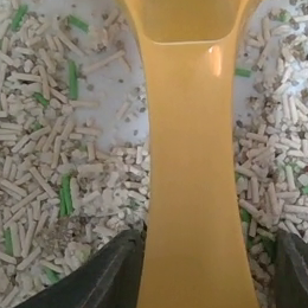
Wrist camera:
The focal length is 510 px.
Depth of the point at x=284, y=172 from the viewer? Answer: 14.3 centimeters
In terms of distance from the camera, by what margin does the point at x=126, y=187 exceed the yellow scoop at x=190, y=143? Answer: 2.9 centimeters
Which is farther away in this picture, the point at x=223, y=302 or the point at x=87, y=240? Answer: The point at x=87, y=240
